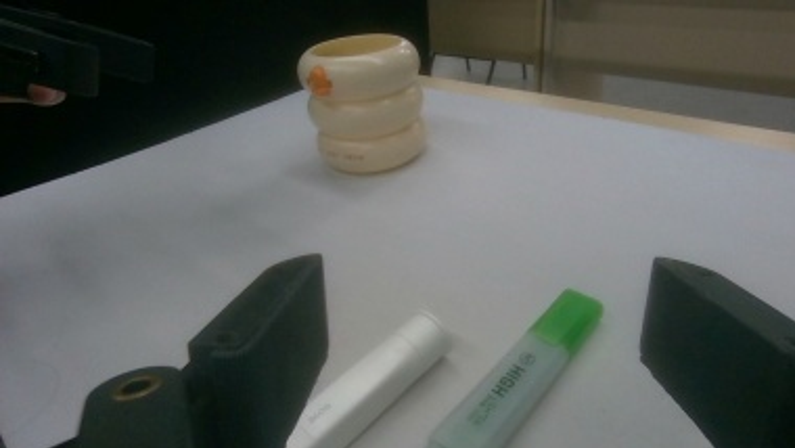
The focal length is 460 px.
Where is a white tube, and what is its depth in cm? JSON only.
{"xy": [352, 402], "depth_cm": 19.3}
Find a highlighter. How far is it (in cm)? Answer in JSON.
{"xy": [467, 442], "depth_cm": 17.9}
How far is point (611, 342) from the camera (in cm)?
23.2
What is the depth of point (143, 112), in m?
0.692
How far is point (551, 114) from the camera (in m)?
0.489
